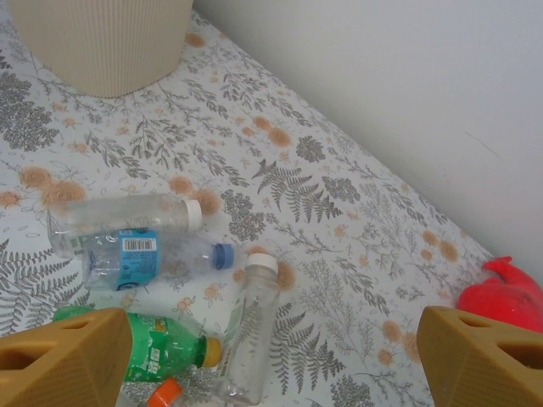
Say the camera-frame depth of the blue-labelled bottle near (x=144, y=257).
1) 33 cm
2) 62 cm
1)
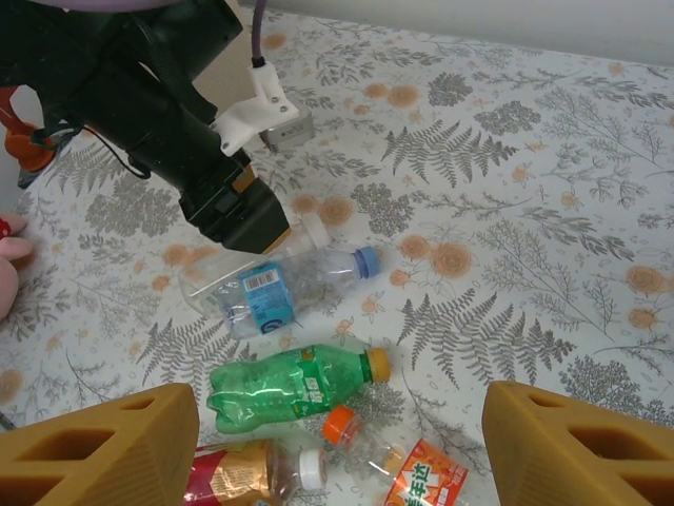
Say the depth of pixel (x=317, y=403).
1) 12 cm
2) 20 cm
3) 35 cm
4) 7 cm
3)
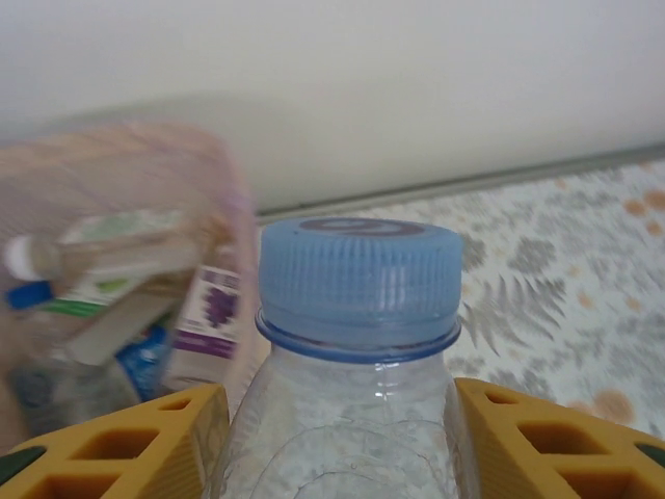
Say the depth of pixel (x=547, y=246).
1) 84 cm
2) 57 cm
2)
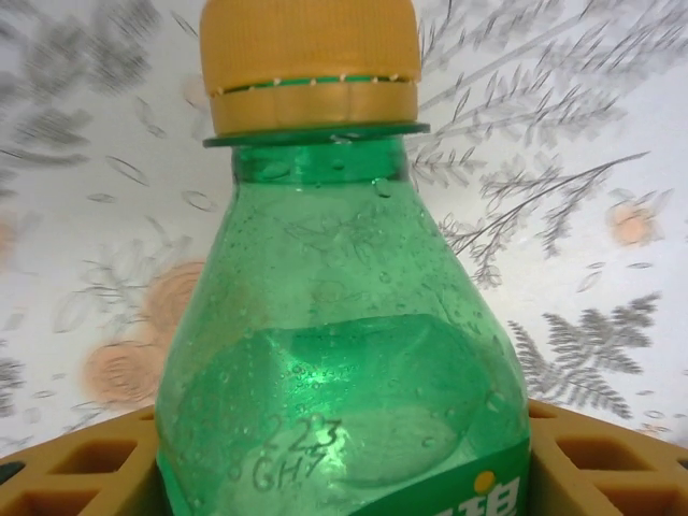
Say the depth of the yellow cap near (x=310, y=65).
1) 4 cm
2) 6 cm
2)
